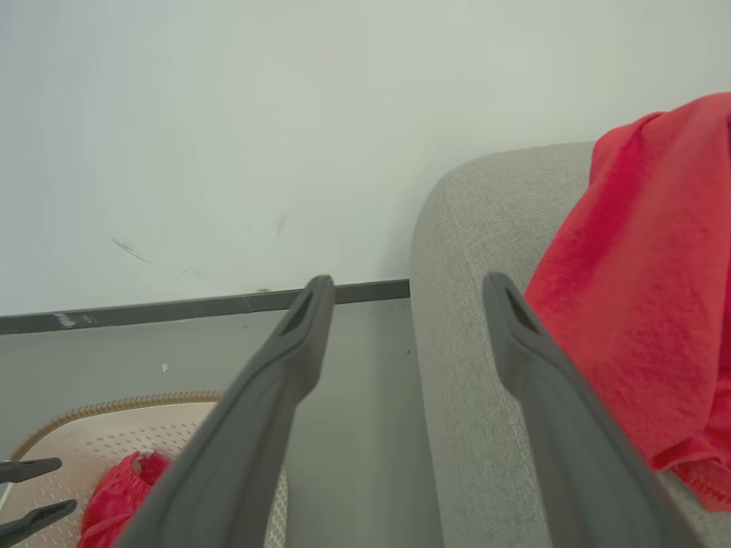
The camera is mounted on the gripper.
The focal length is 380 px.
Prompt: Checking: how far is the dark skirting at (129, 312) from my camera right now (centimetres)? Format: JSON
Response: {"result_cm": 70.3}

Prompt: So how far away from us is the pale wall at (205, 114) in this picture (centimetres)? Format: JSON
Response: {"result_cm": 46.4}

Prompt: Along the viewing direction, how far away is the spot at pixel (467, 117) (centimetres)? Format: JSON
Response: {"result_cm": 46.4}

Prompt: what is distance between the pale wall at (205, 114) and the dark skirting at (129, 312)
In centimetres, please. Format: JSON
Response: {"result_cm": 42.8}

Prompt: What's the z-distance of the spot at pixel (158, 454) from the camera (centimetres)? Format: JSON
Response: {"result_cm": 47.2}

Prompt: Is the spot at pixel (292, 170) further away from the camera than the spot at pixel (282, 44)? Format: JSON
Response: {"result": true}

